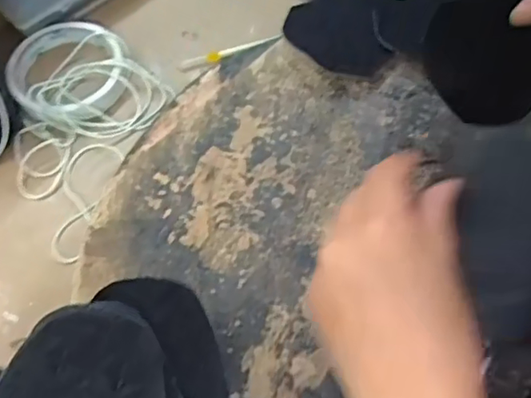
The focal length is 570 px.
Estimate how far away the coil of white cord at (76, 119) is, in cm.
42.9
